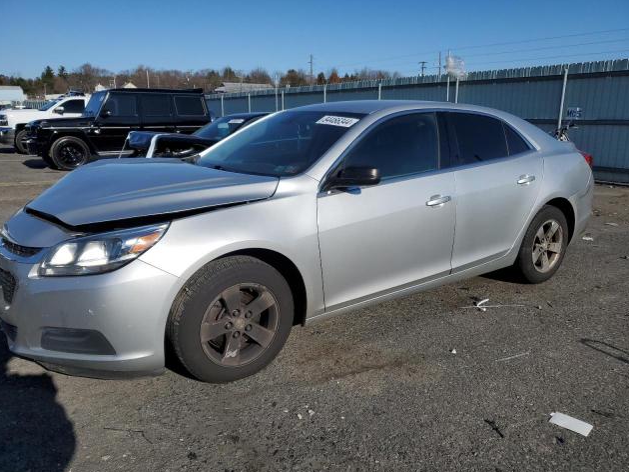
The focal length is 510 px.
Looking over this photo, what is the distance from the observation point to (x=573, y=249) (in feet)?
19.5

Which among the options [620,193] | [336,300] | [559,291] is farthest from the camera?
[620,193]

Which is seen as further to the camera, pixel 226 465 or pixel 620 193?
pixel 620 193

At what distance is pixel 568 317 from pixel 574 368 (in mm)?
893

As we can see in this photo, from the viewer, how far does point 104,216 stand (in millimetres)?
2621

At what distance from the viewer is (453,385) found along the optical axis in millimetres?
2967

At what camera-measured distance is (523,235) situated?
429 cm

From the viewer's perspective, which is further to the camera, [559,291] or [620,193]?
[620,193]

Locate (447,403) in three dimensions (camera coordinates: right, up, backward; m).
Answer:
(0.73, -0.91, -2.78)

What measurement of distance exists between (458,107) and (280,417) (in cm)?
276

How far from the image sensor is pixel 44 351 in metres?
2.56

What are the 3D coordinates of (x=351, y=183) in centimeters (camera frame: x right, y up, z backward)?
(23, 32, -314)

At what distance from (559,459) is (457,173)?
81.2 inches

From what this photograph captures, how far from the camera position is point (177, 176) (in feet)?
10.6

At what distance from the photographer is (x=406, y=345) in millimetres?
3486

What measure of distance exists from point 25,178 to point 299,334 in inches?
423

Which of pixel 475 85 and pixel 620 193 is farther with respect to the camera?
pixel 475 85

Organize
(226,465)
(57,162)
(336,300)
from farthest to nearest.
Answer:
(57,162) > (336,300) > (226,465)

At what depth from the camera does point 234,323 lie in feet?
9.39

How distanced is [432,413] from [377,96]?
15195 mm

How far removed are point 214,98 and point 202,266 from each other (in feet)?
94.5

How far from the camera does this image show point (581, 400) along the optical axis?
2.81 metres

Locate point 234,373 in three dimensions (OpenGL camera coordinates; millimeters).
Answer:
(-461, -788, -2929)
